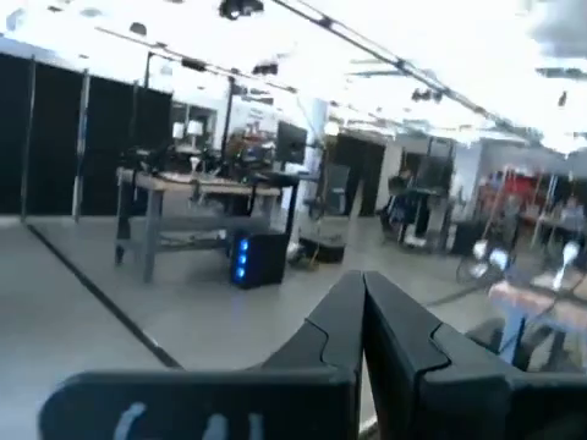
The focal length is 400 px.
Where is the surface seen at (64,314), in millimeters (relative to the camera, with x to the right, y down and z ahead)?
(-1303, 543, 2379)

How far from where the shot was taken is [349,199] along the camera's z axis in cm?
479.2

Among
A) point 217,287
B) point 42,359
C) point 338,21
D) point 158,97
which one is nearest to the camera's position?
point 42,359

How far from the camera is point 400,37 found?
12.159 ft

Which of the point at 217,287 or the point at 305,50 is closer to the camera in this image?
the point at 217,287

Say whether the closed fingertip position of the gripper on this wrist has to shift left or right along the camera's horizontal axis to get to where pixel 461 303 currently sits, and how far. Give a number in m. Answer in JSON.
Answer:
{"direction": "right", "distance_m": 1.453}

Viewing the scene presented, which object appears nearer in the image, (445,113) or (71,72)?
(71,72)

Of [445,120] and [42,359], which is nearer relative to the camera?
[42,359]

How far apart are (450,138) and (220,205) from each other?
2807 millimetres

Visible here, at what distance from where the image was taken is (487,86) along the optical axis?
4.291 meters

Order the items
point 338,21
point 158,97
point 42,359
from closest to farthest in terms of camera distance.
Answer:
1. point 42,359
2. point 338,21
3. point 158,97

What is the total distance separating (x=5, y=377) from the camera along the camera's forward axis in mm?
1776

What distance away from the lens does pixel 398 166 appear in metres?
4.768

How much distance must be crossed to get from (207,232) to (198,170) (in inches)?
22.30

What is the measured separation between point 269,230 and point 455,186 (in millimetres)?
2584

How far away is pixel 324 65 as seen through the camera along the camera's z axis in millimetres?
4508

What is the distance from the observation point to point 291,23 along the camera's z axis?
12.323 feet

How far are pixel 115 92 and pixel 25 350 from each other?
108.19 inches

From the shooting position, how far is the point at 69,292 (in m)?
2.660

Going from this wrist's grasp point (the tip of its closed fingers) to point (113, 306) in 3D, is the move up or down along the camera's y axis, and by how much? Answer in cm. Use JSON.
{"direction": "down", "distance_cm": 51.8}

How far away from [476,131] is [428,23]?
1537mm

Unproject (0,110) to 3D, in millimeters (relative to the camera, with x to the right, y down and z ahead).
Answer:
(-2469, -928, 3589)

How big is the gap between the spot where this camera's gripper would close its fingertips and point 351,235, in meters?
5.155

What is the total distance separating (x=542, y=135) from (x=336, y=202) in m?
2.430

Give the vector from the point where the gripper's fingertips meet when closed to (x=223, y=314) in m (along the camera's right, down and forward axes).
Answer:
(-0.469, 0.595, 2.508)

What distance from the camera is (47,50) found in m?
3.683

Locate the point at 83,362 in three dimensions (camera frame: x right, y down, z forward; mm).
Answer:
(-977, 669, 1939)
